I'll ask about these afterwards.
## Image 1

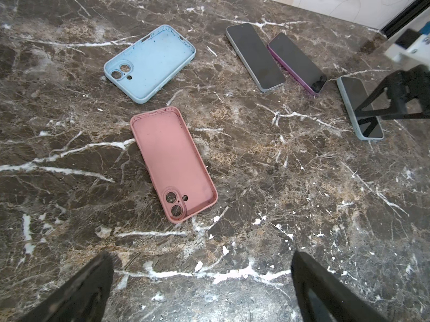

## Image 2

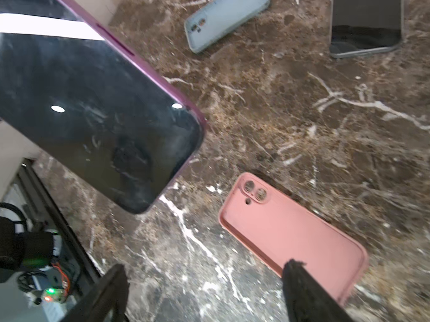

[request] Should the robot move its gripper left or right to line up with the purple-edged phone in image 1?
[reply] Right.
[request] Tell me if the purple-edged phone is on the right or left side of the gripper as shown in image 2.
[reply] Left.
